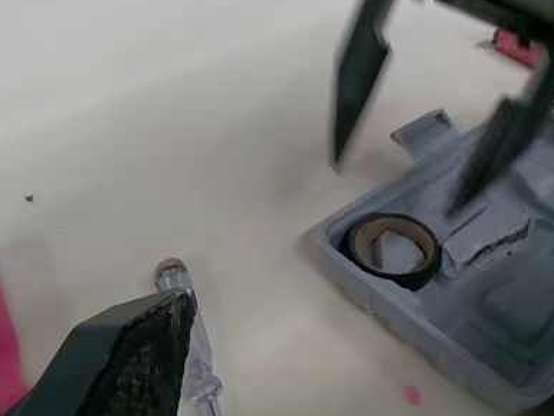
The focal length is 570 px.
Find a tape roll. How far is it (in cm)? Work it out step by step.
Location: (366, 233)
Edge pixels: (350, 228), (439, 265)
Apparent size = sqrt((439 - 350)^2 + (265 - 228)^2) = 96 px
Physical size: about 4.2 cm
Distance = focal length * physical size / apparent size = 570 * 4.2 / 96 = 24.9 cm
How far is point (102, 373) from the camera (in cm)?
6.5
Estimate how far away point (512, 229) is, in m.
0.264
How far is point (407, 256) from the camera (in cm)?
24.8
